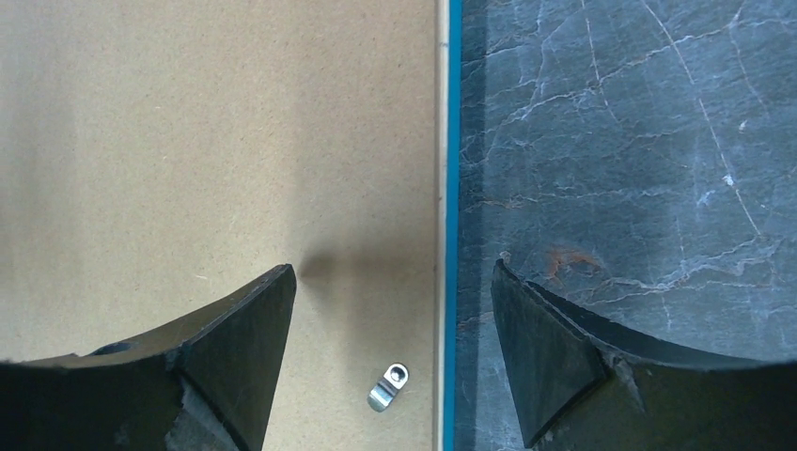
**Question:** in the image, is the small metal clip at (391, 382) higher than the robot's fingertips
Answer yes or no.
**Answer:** no

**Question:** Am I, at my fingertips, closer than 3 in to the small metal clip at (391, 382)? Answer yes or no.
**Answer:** yes

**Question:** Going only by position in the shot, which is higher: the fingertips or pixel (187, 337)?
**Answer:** the fingertips

